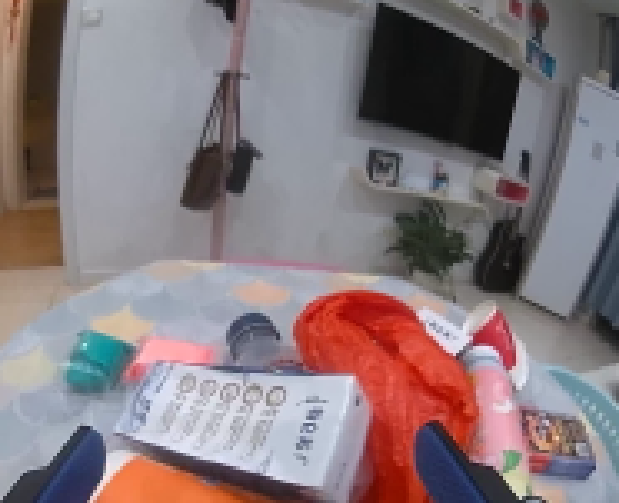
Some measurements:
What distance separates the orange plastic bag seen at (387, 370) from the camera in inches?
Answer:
Around 7.5in.
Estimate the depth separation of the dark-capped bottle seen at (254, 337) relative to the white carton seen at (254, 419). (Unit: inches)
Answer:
Around 4.2in.
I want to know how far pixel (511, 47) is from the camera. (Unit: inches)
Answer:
Around 74.5in.
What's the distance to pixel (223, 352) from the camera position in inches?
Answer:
Around 11.8in.
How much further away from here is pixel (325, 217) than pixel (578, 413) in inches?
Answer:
Around 65.5in.
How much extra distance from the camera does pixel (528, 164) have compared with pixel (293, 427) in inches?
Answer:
Around 85.8in.
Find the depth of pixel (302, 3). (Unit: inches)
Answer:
Around 58.9in.
